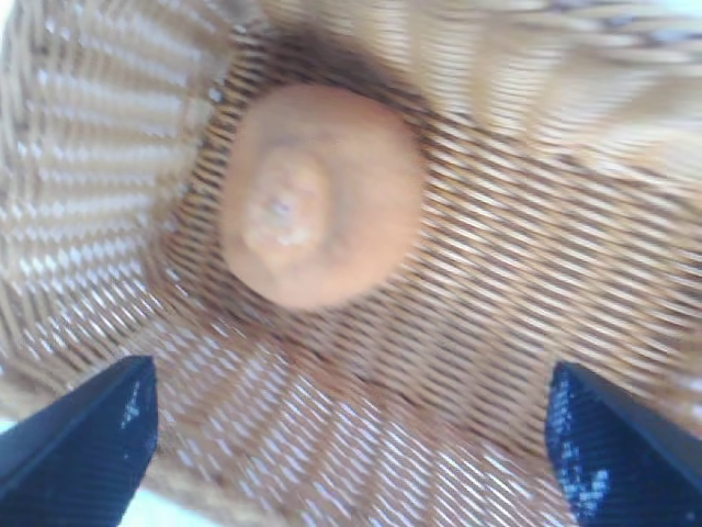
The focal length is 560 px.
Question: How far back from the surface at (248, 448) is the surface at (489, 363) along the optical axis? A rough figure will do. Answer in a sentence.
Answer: It's 34 mm deeper.

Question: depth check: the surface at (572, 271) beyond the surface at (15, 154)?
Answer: yep

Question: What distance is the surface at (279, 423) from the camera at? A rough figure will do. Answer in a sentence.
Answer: The depth is 221 mm.

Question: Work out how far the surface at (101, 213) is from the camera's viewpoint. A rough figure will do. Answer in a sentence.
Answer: I'd say 221 mm.

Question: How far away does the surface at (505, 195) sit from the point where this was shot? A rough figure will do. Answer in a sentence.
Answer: The surface at (505, 195) sits about 226 mm away.

